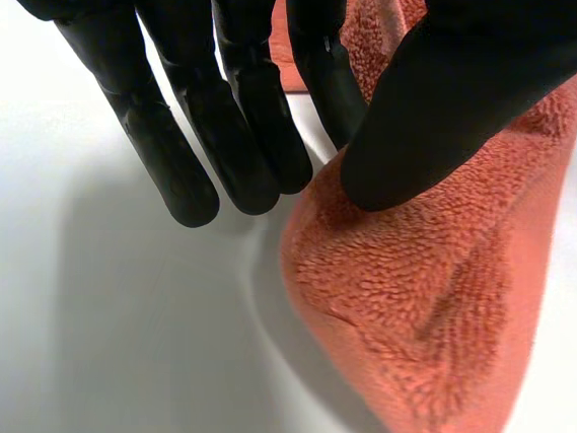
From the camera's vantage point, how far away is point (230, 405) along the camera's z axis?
0.168 meters

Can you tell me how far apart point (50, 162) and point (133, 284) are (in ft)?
0.295

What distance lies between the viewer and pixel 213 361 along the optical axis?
0.176 meters

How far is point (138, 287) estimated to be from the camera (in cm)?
19.0

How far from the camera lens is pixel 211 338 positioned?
182 mm

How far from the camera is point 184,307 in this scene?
7.38 inches

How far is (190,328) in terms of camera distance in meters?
0.183

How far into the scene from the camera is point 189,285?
19.3 cm

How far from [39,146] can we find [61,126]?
18 mm

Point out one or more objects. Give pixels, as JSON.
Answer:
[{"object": "towel", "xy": [422, 314]}]

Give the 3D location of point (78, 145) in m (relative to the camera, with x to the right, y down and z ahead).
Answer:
(-0.120, -0.041, 0.230)

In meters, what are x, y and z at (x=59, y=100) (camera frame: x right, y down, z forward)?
(-0.140, -0.071, 0.246)

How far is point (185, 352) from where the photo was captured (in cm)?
17.7
